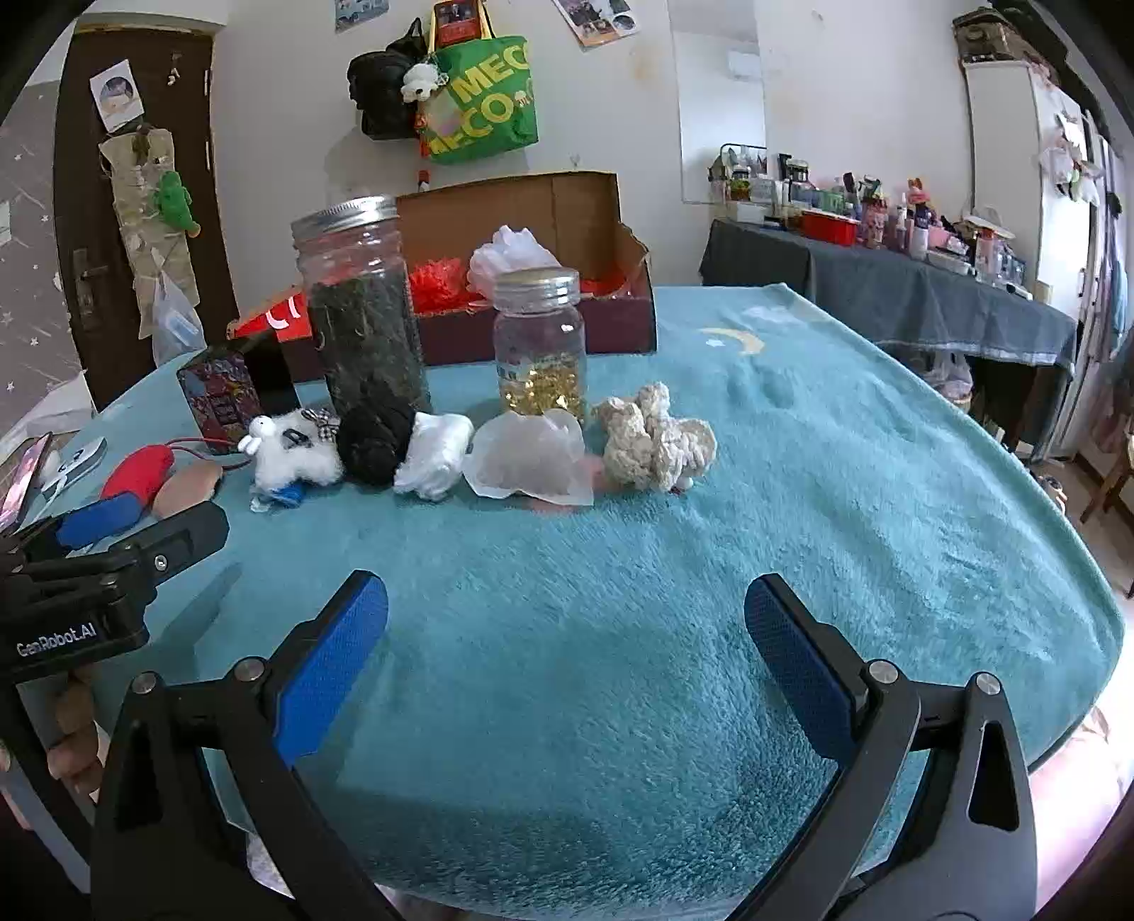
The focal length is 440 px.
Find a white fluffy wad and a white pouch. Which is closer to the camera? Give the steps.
White fluffy wad: pixel (651, 449), depth ~ 15.0 cm
White pouch: pixel (533, 455), depth ~ 17.5 cm
Comparison: 15.0 < 17.5
Closer to the camera: white fluffy wad
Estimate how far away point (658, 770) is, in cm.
8.2
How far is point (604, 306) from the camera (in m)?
0.28
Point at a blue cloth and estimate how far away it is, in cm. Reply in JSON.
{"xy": [565, 727], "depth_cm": 9.5}
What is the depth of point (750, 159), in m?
1.08
